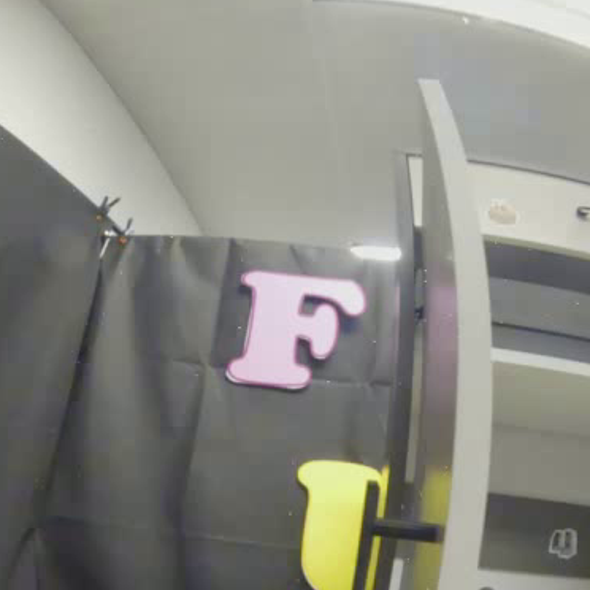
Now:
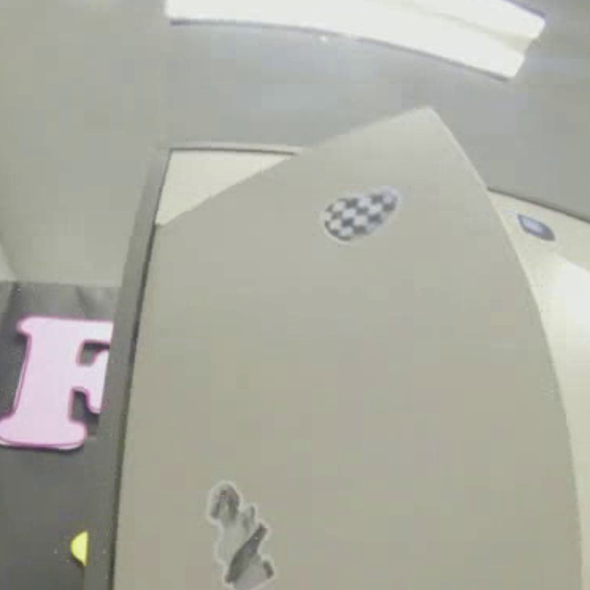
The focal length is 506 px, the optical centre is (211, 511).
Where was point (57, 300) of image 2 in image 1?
[273, 256]
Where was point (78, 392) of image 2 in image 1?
[302, 339]
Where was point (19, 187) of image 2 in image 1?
[197, 141]
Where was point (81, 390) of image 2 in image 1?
[305, 338]
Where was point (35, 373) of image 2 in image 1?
[261, 321]
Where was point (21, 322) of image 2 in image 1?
[244, 276]
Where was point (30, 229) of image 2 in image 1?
[212, 178]
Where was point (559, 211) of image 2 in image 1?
out of view
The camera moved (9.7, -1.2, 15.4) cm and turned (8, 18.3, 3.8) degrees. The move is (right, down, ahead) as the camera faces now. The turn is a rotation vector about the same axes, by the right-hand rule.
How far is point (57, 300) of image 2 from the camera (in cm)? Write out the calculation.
Same point in image 1: (273, 256)
Lens distortion: too large to triangulate
Estimated depth ≈ 104.0 cm
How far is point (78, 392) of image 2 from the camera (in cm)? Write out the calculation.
Same point in image 1: (302, 339)
Lens distortion: too large to triangulate
Estimated depth ≈ 99.2 cm
